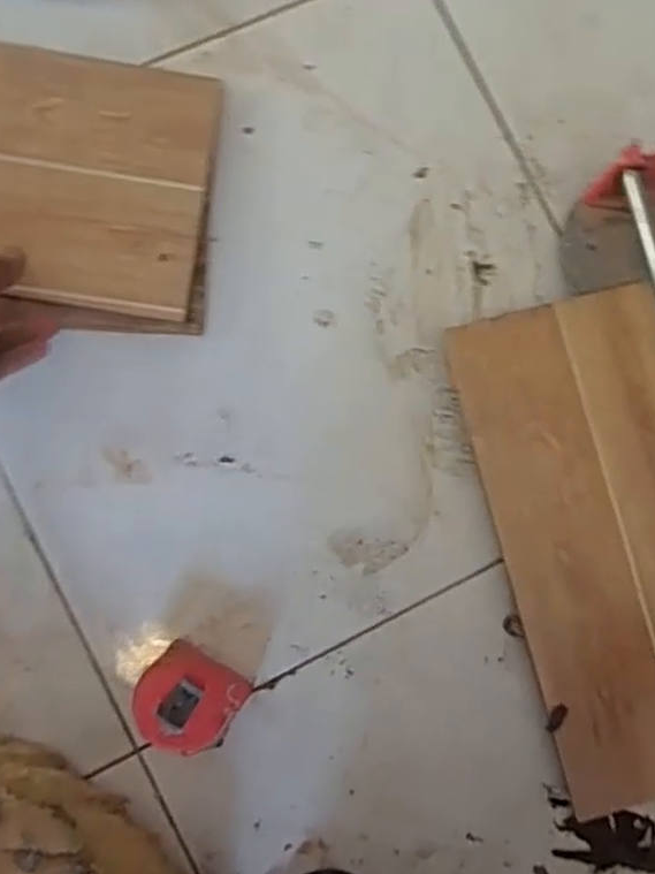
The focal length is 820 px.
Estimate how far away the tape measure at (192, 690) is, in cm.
61.8
